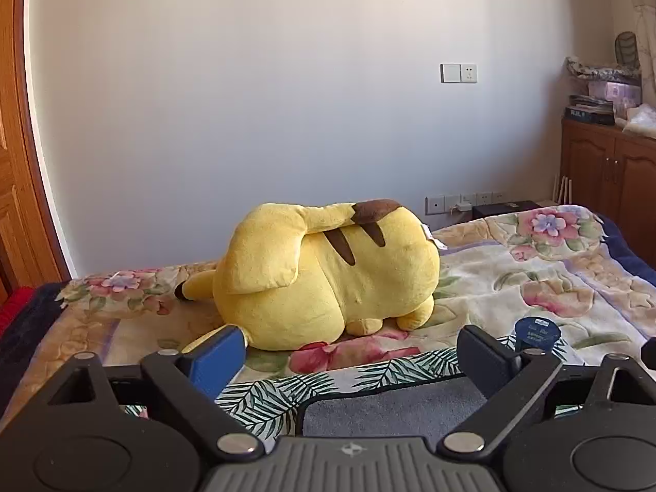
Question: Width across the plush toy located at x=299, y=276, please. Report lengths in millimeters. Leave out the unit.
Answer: 211

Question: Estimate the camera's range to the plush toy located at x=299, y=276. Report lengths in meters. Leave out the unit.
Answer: 0.568

